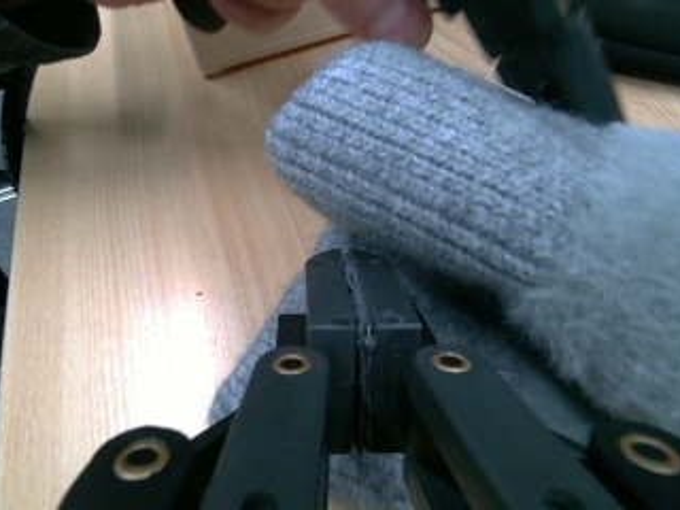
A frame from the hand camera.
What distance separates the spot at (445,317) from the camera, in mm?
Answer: 99 mm
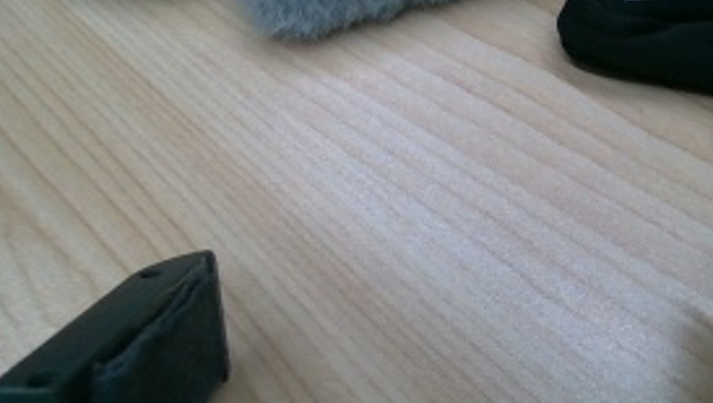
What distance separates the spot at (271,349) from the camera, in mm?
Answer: 101 mm
